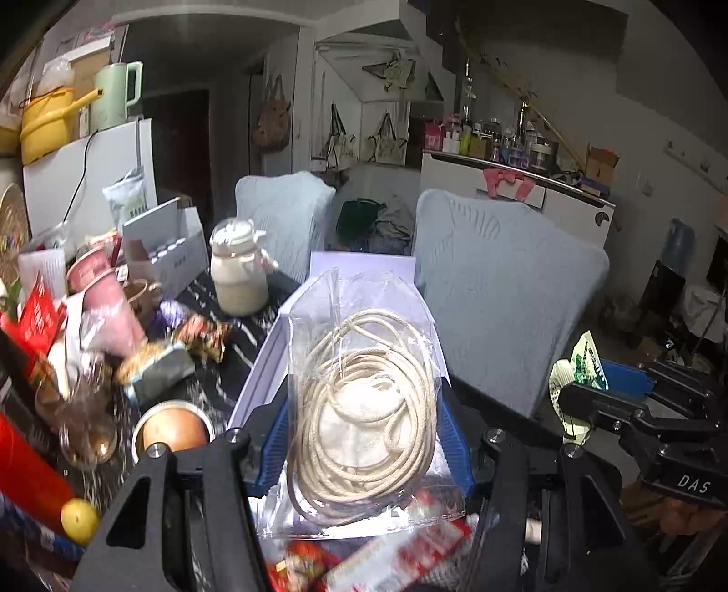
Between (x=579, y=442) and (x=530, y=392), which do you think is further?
(x=530, y=392)

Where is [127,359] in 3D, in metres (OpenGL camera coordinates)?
(-0.332, -0.072, -0.285)

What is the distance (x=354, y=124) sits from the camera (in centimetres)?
190.6

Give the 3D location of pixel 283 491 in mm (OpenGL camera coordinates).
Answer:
(-65, -149, -186)

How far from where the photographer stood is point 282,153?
6.189ft

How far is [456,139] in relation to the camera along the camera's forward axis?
139.3 cm

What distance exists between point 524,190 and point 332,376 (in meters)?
1.483

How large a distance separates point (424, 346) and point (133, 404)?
39.0cm

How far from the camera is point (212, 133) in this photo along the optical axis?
2.735 m

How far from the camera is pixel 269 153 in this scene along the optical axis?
203.3 cm

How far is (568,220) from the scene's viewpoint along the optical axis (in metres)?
1.096

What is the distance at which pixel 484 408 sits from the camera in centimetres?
33.0

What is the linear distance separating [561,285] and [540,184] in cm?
103.8

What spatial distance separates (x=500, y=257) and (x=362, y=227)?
167.0 centimetres

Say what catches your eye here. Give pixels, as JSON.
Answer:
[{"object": "dark marble table", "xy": [109, 478]}]

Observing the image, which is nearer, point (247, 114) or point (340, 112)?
point (340, 112)

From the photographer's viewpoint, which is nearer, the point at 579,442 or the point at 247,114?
the point at 579,442

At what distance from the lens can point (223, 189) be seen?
3.056 m
